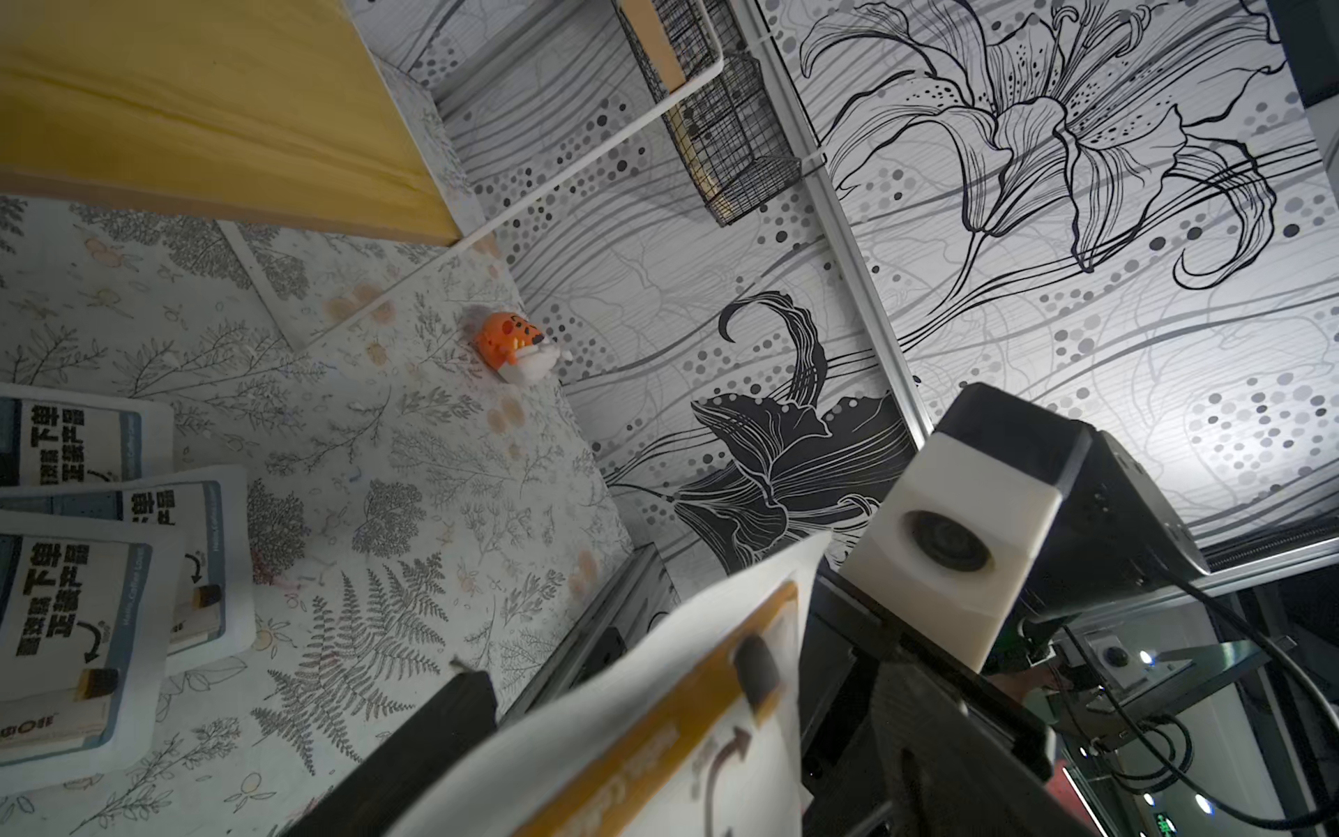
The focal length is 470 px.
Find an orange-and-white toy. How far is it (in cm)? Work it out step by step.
Location: (518, 353)
Endpoints: (499, 374), (538, 327)
Span in the image = sqrt((538 - 499)^2 + (374 - 327)^2) = 61 px
Actual span: about 7.1 cm
Distance = focal length * actual span / span in the image = 470 * 7.1 / 61 = 54.7 cm
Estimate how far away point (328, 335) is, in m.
0.391
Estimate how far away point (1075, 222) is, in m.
0.601
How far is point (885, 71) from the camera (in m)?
0.625
